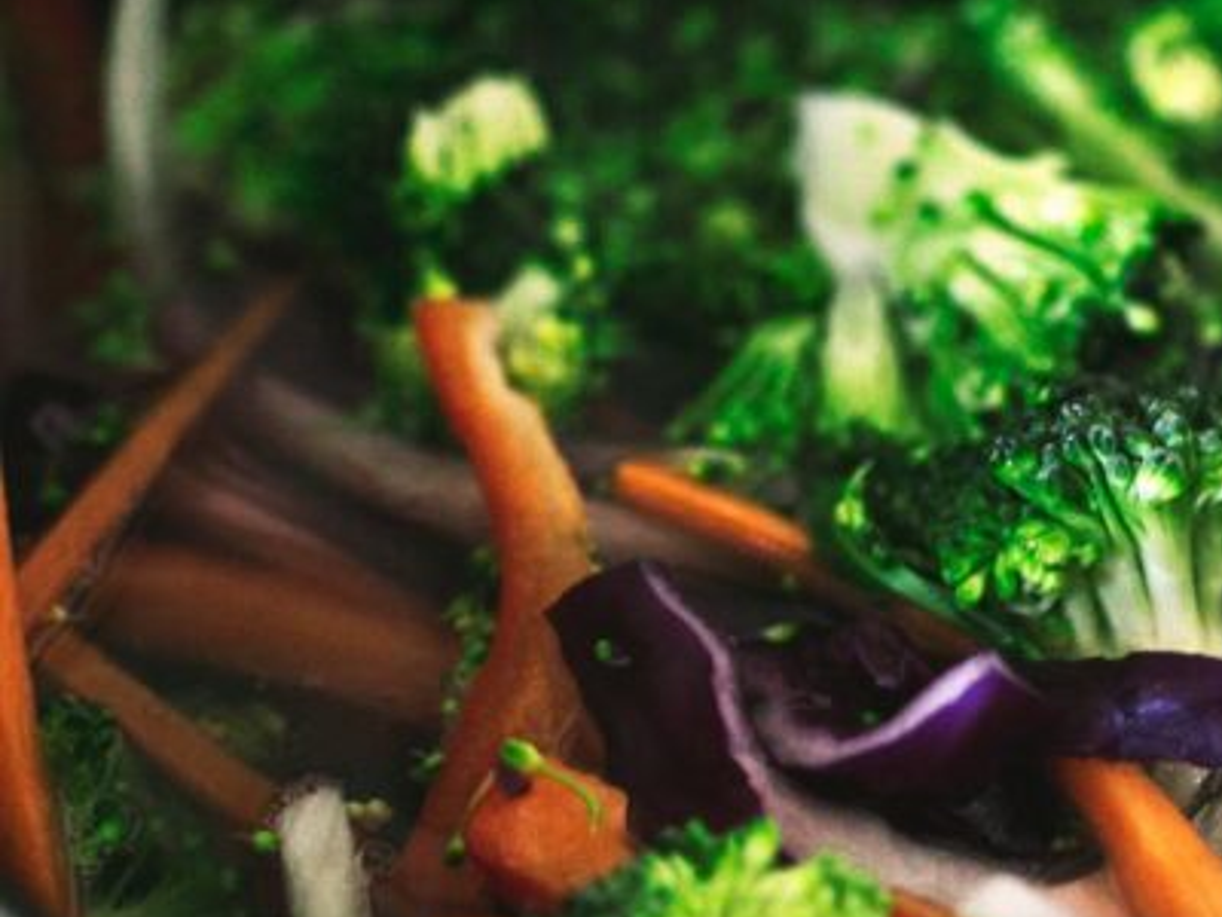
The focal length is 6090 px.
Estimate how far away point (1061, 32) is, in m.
0.560
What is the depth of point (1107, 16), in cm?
56.4
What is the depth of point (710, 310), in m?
0.531
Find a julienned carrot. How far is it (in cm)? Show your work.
Location: (526, 588)
Opposite edges: (453, 903), (490, 310)
Size in pixels = √((490 - 453)² + (903 - 310)²) = 594 px
Real size ≈ 4.9 cm
Distance from the camera = focal length · real size / size in pixels = 6090 · 4.9 / 594 = 50.2 cm
